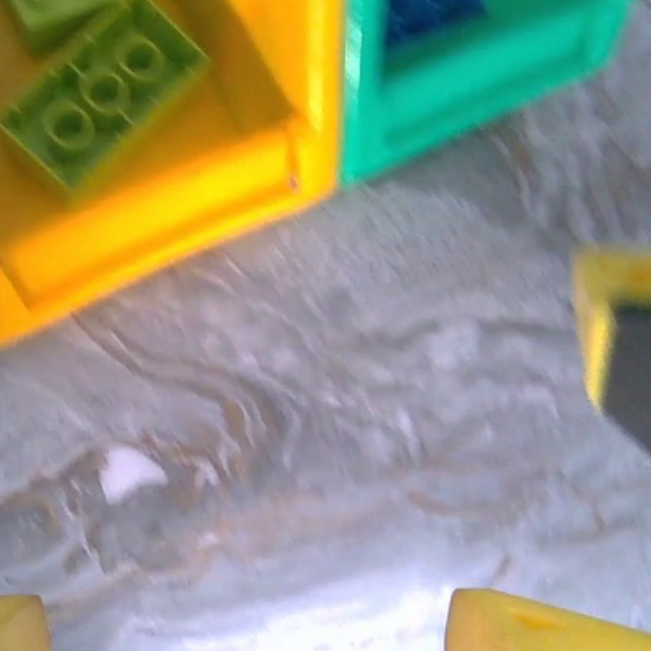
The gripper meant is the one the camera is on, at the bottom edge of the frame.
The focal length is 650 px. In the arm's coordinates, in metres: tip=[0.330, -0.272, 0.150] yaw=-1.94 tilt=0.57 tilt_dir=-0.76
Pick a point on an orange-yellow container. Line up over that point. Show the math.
Orange-yellow container: pixel (147, 212)
Spot straight below the gripper: (152, 516)
Offset right in the picture ≈ -0.006 m
Offset up in the picture ≈ 0.091 m
Picture right, in the arm's axes = (cos(yaw), sin(yaw)) = (cos(-1.94), sin(-1.94)) = (-0.361, -0.933)
Picture up, in the arm's axes = (-sin(yaw), cos(yaw)) = (0.933, -0.361)
Move = offset right * picture right + offset up * picture up = -0.006 * (-0.361, -0.933) + 0.091 * (0.933, -0.361) = (0.087, -0.027) m
Target = tip + move = (0.330, -0.272) + (0.087, -0.027) = (0.417, -0.299) m
Length of the move = sqrt(0.087^2 + (-0.027)^2) = 0.091 m
Lined up already (within 0.02 m)? 0.091 >= 0.02, so no
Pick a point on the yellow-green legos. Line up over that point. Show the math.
Yellow-green legos: pixel (99, 92)
Spot straight below the gripper: (152, 516)
Offset right in the picture ≈ -0.021 m
Offset up in the picture ≈ 0.134 m
Picture right, in the arm's axes = (cos(yaw), sin(yaw)) = (cos(-1.94), sin(-1.94)) = (-0.361, -0.933)
Picture up, in the arm's axes = (-sin(yaw), cos(yaw)) = (0.933, -0.361)
Move = offset right * picture right + offset up * picture up = -0.021 * (-0.361, -0.933) + 0.134 * (0.933, -0.361) = (0.133, -0.029) m
Target = tip + move = (0.330, -0.272) + (0.133, -0.029) = (0.463, -0.301) m
Length of the move = sqrt(0.133^2 + (-0.029)^2) = 0.136 m
Lined up already (within 0.02 m)? 0.136 >= 0.02, so no
